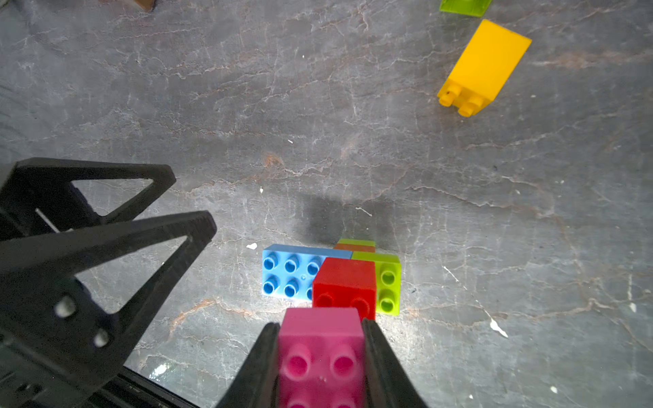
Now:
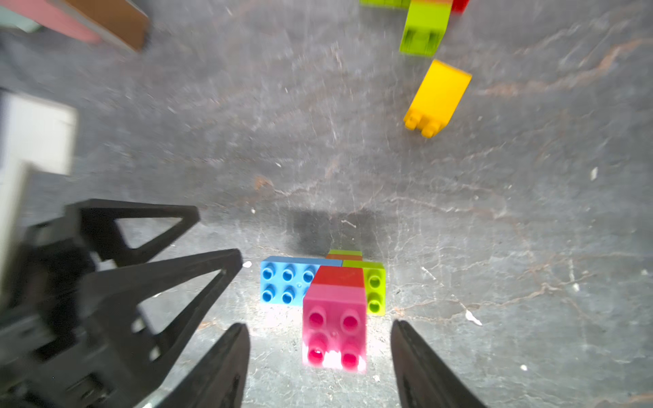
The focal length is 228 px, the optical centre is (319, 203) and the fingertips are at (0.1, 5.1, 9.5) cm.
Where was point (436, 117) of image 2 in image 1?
[480, 91]
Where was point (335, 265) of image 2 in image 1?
[343, 257]
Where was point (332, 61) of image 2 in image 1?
[358, 22]
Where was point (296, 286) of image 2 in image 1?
[300, 278]
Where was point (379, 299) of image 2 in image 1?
[393, 297]
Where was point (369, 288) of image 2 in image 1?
[382, 284]
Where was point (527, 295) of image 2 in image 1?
[568, 311]
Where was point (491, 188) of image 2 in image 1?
[537, 183]
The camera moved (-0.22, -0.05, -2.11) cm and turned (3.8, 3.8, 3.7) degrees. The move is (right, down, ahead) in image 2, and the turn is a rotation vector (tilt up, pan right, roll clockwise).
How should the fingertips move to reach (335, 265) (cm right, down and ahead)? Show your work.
In image 1: (343, 257)
Lens distortion: small
Without the rotation = (343, 257) rotated by (-3.8, -3.8, -3.7) degrees = (332, 272)
Disparity in y = 272 - 265 = 7 px, too small to triangulate
Estimated depth ≈ 17.1 cm
Right of the camera ≈ 1.1 cm
Down from the camera ≈ 4.4 cm
From the fingertips = (right, down, depth) - fingertips = (1.1, 4.4, 17.1) - (0.1, 5.1, 9.5) = (1.0, -0.7, 7.6) cm
Between the fingers? no
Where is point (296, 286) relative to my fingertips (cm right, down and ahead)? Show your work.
In image 1: (300, 278)
Lens distortion: small
Without the rotation = (300, 278) rotated by (-3.8, -3.8, -3.7) degrees = (290, 297)
Disparity in y = 297 - 286 = 11 px
Pixels from centre = 297 - 203 = 94 px
Depth = (focal length * move down - pixels from centre * move ahead) / disparity = (228 * (-0.05) - 94 * (-2.11)) / 11 = (-11.4 - (-198.34)) / 11 = 186.94 / 11 = 17.0 cm
Right of the camera ≈ -1.8 cm
Down from the camera ≈ 5.8 cm
From the fingertips = (right, down, depth) - fingertips = (-1.8, 5.8, 17.0) - (0.1, 5.1, 9.5) = (-1.9, 0.7, 7.5) cm
Between the fingers? no
